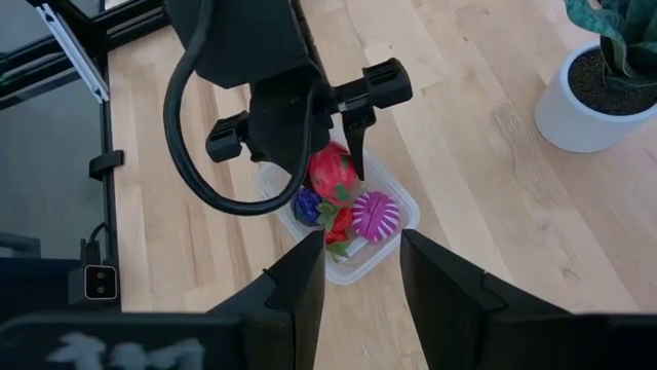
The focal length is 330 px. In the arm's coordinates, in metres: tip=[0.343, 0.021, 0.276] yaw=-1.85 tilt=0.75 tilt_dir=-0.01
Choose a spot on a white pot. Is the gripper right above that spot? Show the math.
White pot: at (582, 130)
Spot straight below the gripper: (400, 290)
Gap right in the picture ≈ 0.197 m
Gap up in the picture ≈ 0.151 m
Picture right, in the arm's axes = (cos(yaw), sin(yaw)) = (cos(-1.85), sin(-1.85)) = (-0.276, -0.961)
Picture up, in the arm's axes = (-sin(yaw), cos(yaw)) = (0.961, -0.276)
Move = gap right · picture right + gap up · picture up = 0.197 · (-0.276, -0.961) + 0.151 · (0.961, -0.276) = (0.091, -0.231) m
Goal = tip + move = (0.343, 0.021) + (0.091, -0.231) = (0.434, -0.210) m
Length of the move = √(0.091² + (-0.231)²) = 0.248 m
Lined up (within 0.02 m)? 0.248 ≥ 0.02, so no
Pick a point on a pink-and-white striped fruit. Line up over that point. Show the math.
Pink-and-white striped fruit: at (375, 207)
Spot straight below the gripper: (400, 290)
Gap right in the picture ≈ -0.019 m
Gap up in the picture ≈ 0.084 m
Picture right, in the arm's axes = (cos(yaw), sin(yaw)) = (cos(-1.85), sin(-1.85)) = (-0.276, -0.961)
Picture up, in the arm's axes = (-sin(yaw), cos(yaw)) = (0.961, -0.276)
Move = gap right · picture right + gap up · picture up = -0.019 · (-0.276, -0.961) + 0.084 · (0.961, -0.276) = (0.086, -0.005) m
Goal = tip + move = (0.343, 0.021) + (0.086, -0.005) = (0.429, 0.016) m
Length of the move = √(0.086² + (-0.005)²) = 0.086 m
Lined up before the move (within 0.02 m)? 0.086 ≥ 0.02, so no
